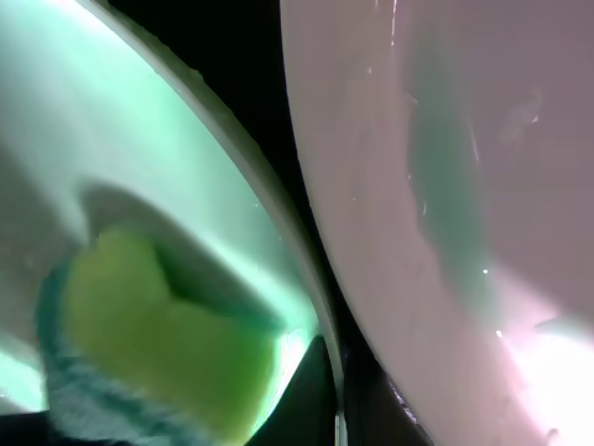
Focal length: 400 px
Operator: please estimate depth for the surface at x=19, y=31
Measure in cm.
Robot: About 9.7 cm
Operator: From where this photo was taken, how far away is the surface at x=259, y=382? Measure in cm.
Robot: About 10.7 cm
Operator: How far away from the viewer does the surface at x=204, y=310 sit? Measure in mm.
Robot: About 111 mm
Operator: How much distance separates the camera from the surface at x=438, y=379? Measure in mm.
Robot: About 92 mm
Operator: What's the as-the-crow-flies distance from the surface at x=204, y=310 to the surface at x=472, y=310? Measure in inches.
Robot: About 2.7 in
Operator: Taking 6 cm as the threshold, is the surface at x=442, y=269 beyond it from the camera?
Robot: Yes
